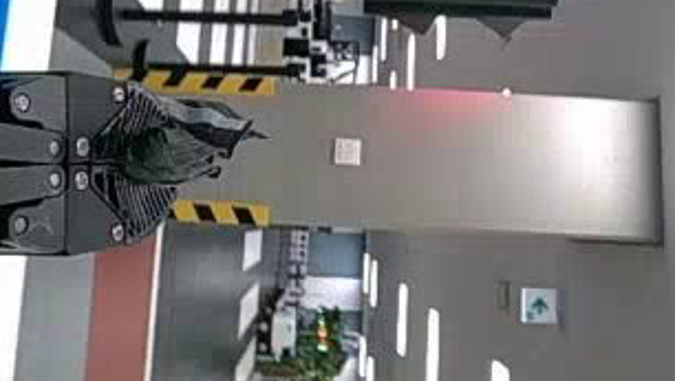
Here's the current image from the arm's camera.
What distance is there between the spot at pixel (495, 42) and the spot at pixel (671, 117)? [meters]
2.37 metres
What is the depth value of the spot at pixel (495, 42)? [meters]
4.36 metres
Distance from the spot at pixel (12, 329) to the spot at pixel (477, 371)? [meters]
4.43 metres
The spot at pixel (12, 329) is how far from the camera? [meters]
0.47 metres
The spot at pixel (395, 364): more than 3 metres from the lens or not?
yep
